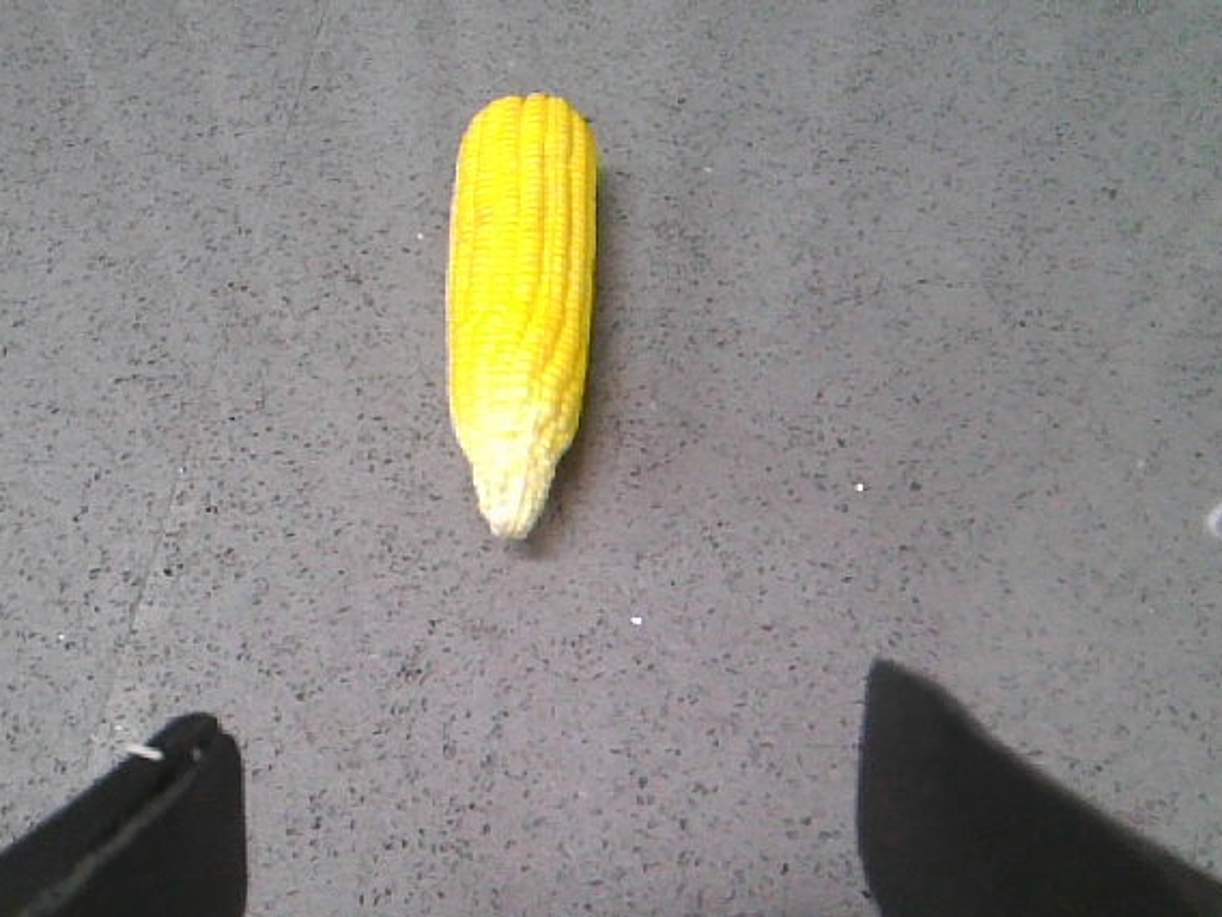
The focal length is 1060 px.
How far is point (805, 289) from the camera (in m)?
0.39
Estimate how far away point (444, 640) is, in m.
0.31
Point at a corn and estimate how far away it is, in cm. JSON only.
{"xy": [523, 227], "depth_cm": 34.6}
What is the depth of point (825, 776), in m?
0.28
